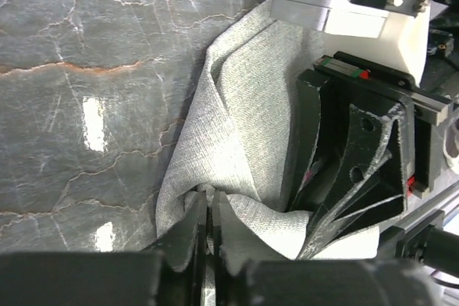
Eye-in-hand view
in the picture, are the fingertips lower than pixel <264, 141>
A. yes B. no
A

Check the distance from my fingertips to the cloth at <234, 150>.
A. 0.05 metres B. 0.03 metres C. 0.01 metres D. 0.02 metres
B

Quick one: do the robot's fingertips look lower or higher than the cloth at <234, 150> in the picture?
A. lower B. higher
A

